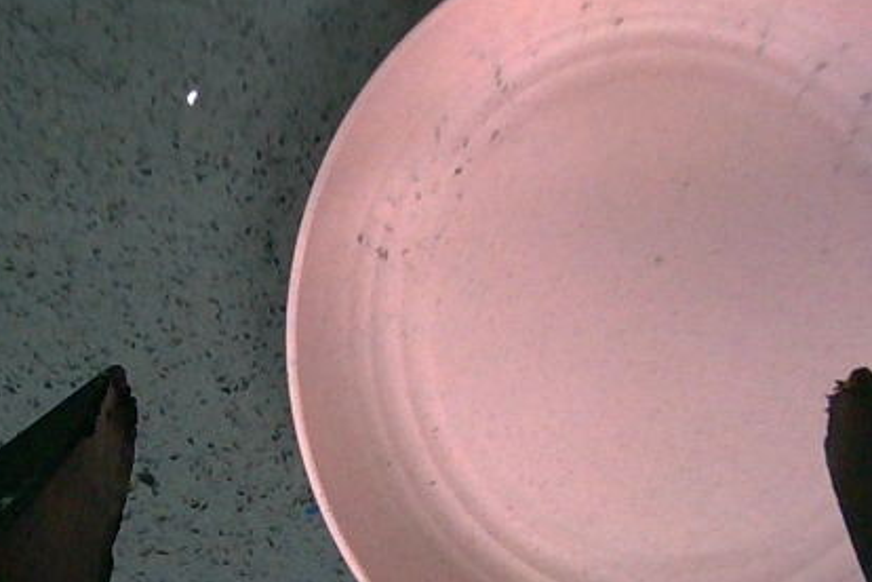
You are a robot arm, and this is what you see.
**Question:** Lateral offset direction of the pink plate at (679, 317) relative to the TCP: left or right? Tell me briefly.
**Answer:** Easy: right.

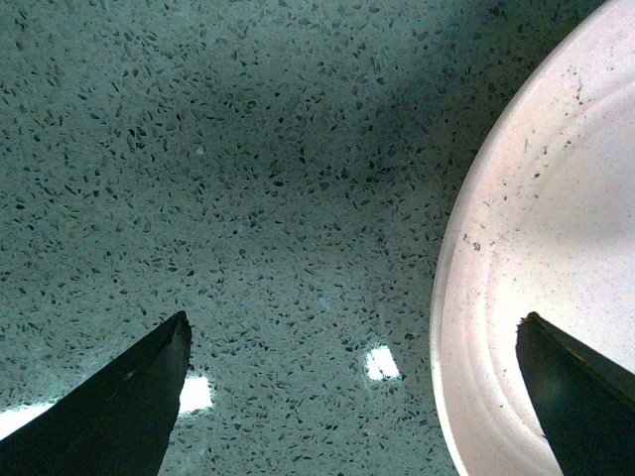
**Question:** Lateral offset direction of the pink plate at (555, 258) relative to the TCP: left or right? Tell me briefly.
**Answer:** Easy: right.

